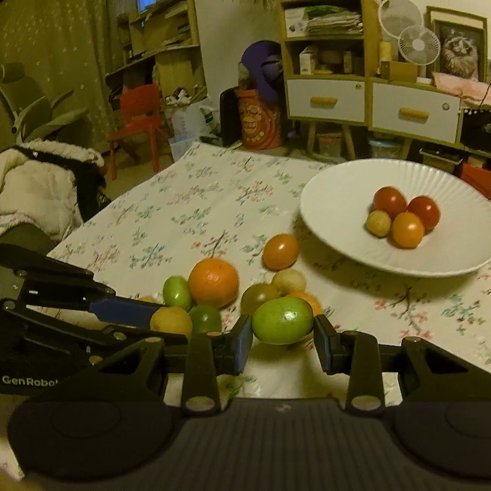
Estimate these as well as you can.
Camera-wise, the green oval fruit located at (283, 321) or the white plate, which is closer? Tell me briefly.
I'd say the green oval fruit.
will need to grip the small orange located at (214, 278), how wide is it
Tell me briefly.
About 0.042 m, judging by the image.
The small orange located at (214, 278) is how far from the camera? Tell me briefly.
About 0.212 m from the camera.
